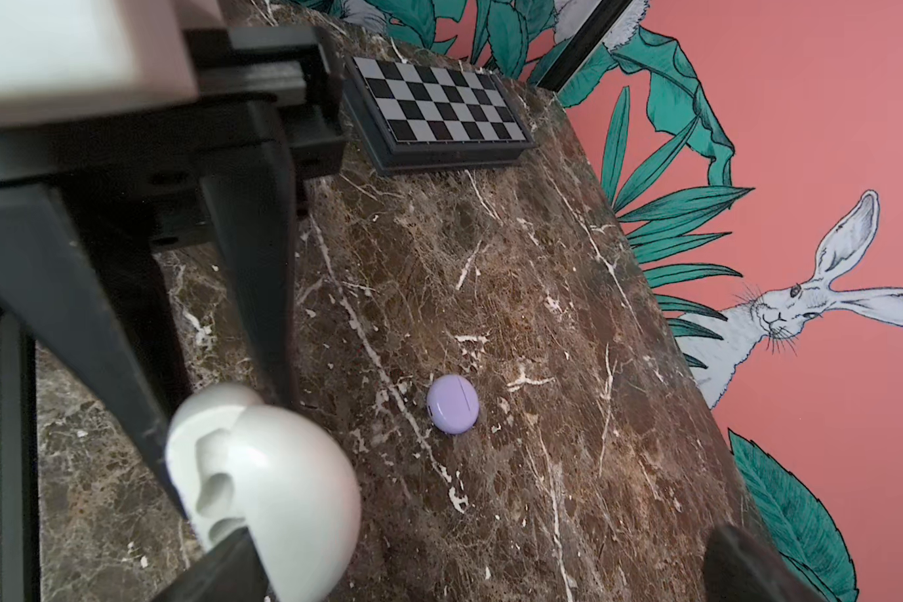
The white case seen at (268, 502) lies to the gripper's left.
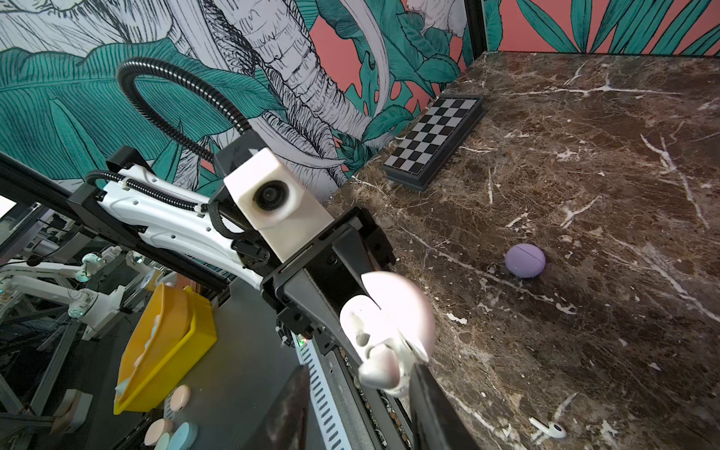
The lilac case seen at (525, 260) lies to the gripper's right.
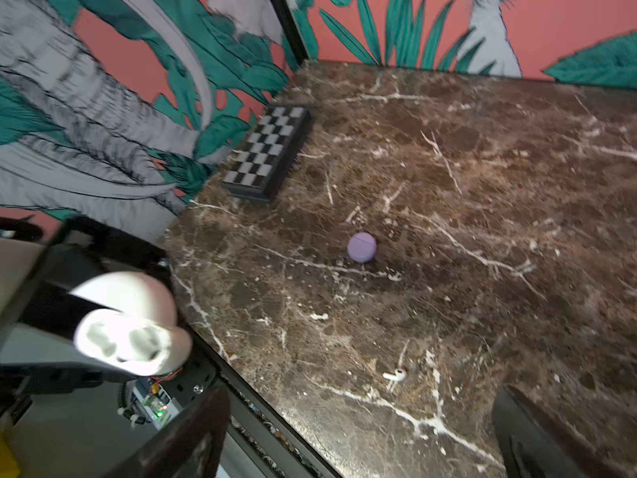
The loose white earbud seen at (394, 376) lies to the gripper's right.
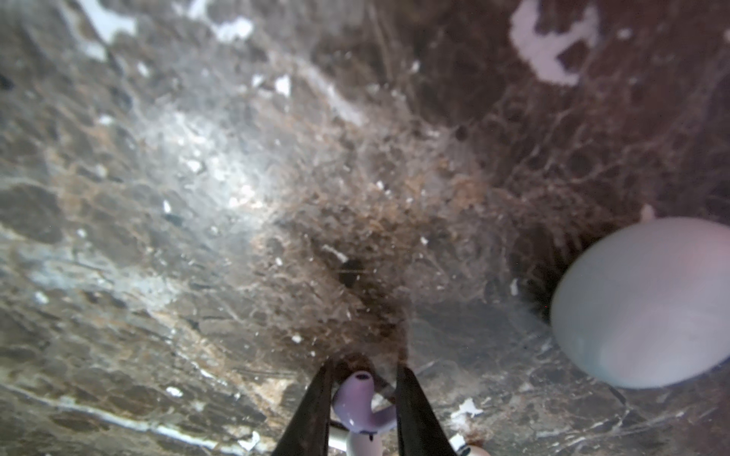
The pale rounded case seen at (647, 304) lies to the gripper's right.
